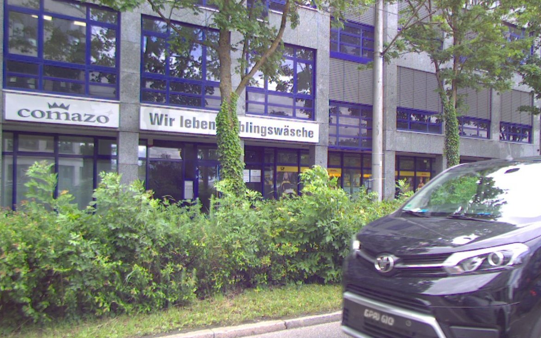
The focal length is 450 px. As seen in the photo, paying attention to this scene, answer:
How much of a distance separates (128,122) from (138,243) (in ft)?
33.3

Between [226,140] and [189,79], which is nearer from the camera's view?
[226,140]

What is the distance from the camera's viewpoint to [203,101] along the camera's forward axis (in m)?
15.9

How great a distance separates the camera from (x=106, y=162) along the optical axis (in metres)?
17.0

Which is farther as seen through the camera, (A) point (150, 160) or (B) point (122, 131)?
(A) point (150, 160)

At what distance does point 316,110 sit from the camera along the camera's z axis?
713 inches

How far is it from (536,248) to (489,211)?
3.45 feet

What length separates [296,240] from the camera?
20.8 ft

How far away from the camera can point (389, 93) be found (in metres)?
20.0

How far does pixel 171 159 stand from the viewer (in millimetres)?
17948

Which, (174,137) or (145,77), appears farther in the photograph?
(174,137)

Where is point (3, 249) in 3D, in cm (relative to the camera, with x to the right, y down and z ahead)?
(-253, 73, 433)

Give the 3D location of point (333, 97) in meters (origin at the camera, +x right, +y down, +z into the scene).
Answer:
(2.67, -2.93, 19.20)

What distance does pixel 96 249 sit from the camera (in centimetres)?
484

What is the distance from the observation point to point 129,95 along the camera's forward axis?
14512 millimetres

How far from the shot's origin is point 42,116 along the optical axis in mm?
13149

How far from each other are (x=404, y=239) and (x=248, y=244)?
6.95 feet

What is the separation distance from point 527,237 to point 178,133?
570 inches

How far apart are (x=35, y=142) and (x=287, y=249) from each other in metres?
13.2

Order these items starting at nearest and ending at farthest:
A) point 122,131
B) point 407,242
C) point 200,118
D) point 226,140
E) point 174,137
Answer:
point 407,242, point 226,140, point 122,131, point 200,118, point 174,137

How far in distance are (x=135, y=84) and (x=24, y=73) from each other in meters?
3.08

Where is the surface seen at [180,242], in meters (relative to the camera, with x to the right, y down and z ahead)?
(-1.09, 0.86, 5.52)

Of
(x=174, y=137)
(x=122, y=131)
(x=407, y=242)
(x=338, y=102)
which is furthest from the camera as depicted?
(x=338, y=102)
